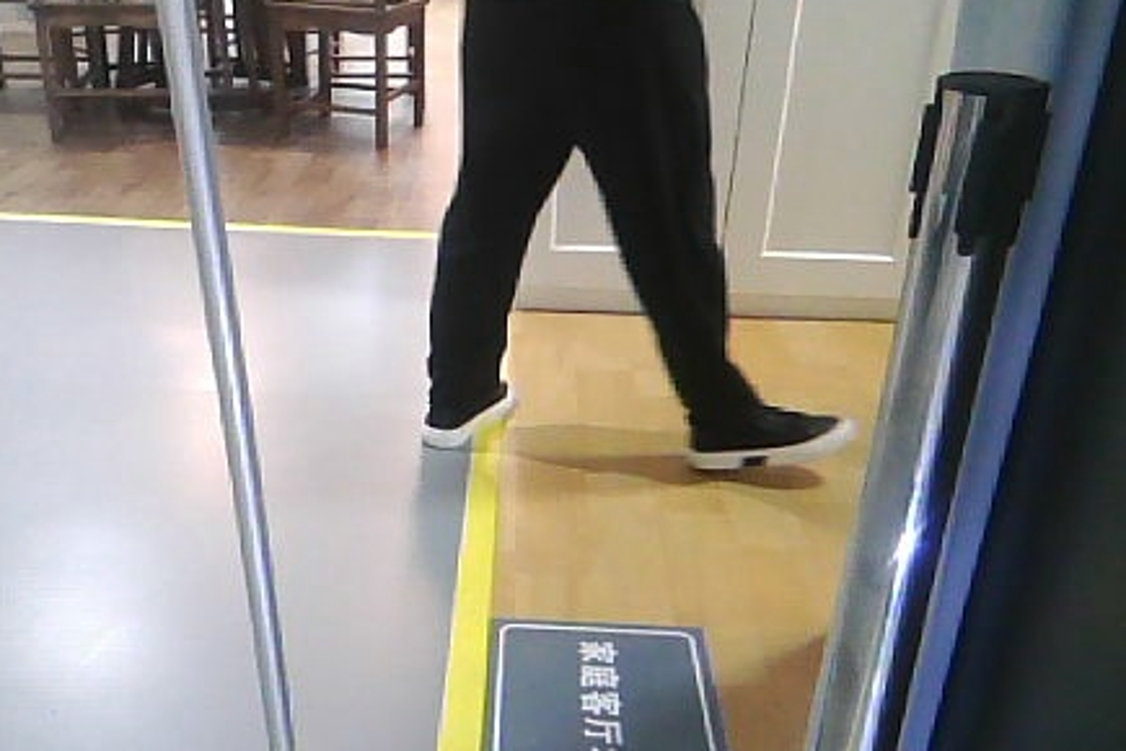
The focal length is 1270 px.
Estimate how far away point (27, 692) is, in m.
1.67
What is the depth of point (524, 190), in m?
2.02
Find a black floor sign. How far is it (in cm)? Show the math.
Position in the image: (604, 710)
Endpoints: (490, 725), (720, 736)
Span in pixels = √((720 - 490)² + (736 - 725)²) = 230 px
True span ≈ 28.9 cm
Depth = focal length · true span / span in pixels = 1270 · 28.9 / 230 = 159.6 cm
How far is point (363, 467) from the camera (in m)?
2.26
